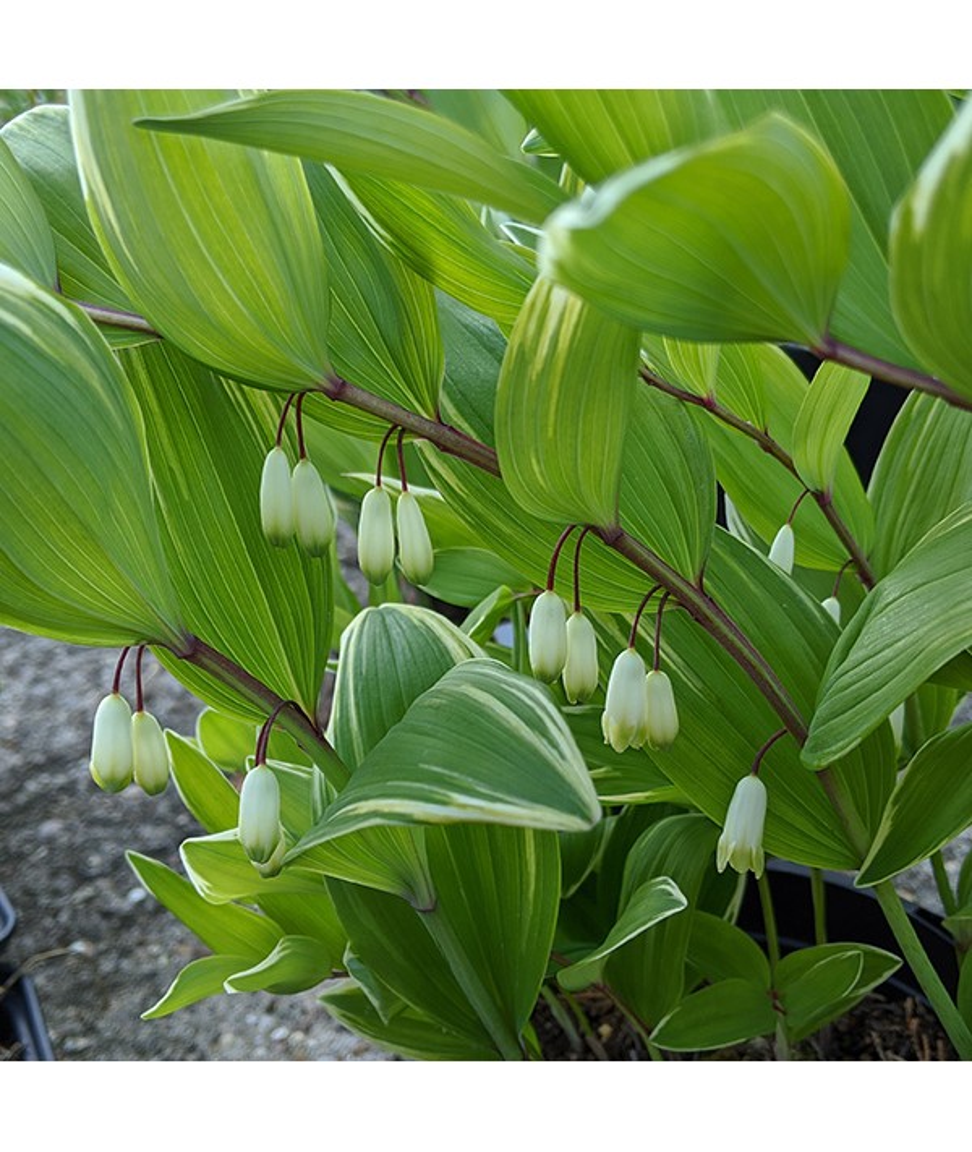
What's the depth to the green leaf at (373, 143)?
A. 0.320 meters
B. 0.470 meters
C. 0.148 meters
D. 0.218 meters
A. 0.320 meters
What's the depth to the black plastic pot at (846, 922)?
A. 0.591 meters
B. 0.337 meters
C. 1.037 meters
A. 0.591 meters
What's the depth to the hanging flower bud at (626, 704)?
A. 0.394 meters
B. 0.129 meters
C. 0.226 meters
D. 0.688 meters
A. 0.394 meters
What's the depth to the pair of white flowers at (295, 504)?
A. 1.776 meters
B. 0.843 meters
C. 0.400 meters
C. 0.400 meters
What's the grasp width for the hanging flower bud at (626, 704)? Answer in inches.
0.3 inches.
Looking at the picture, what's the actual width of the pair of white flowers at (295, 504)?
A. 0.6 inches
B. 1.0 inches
A. 0.6 inches
